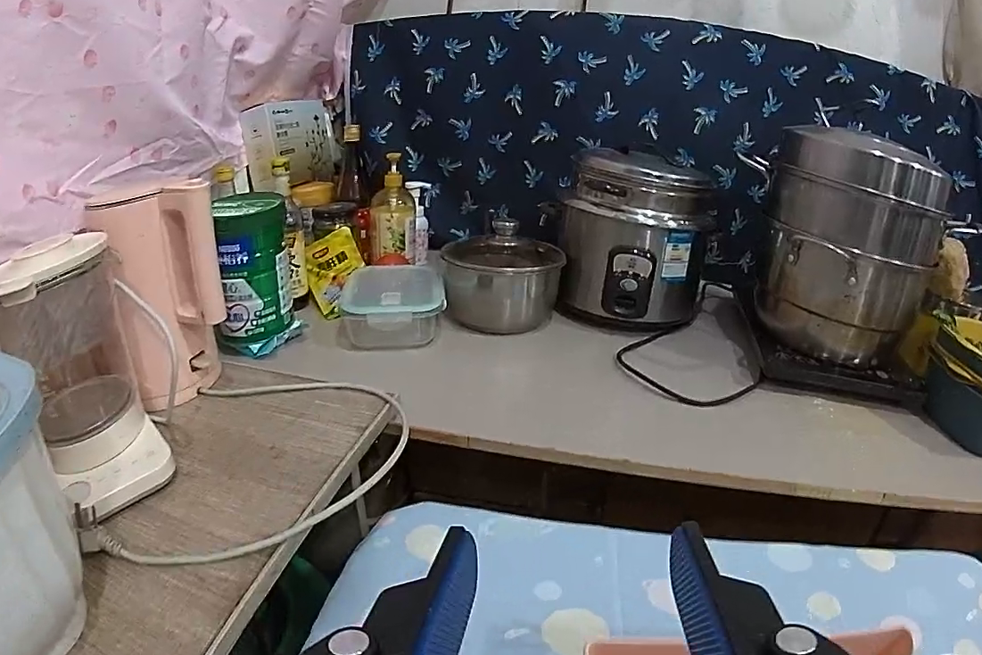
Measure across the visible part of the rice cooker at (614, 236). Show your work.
Physical size ≈ 22.8 cm
Edge pixels: (559, 230), (706, 247)
Size in pixels = √((706 - 559)² + (247 - 230)²) = 148 px
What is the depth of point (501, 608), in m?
0.427
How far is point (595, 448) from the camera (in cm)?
58.2
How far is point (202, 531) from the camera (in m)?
0.364
